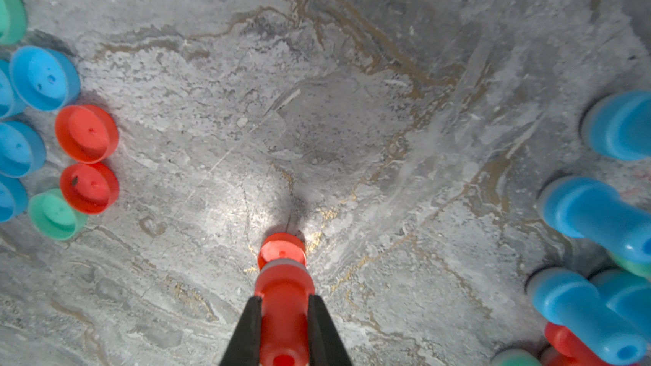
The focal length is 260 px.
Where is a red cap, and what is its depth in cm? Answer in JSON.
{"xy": [85, 128], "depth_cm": 12.8}
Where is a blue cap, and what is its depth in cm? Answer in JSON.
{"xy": [14, 150], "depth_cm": 13.2}
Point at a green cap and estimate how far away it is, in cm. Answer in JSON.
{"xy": [57, 220], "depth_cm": 14.3}
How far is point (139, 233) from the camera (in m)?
0.146
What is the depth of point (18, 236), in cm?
15.0
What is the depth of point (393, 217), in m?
0.136
